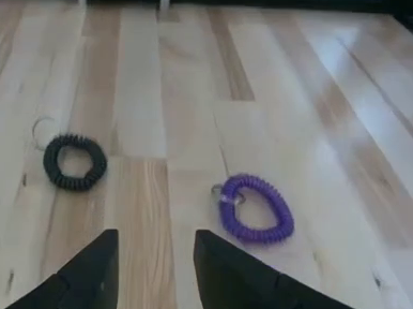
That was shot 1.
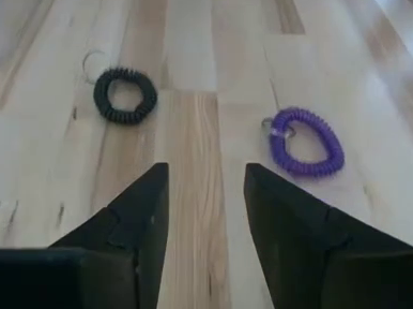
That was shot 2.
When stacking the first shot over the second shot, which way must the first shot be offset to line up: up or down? Up
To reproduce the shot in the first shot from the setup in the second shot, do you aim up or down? Up
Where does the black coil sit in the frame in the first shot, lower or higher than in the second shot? Lower
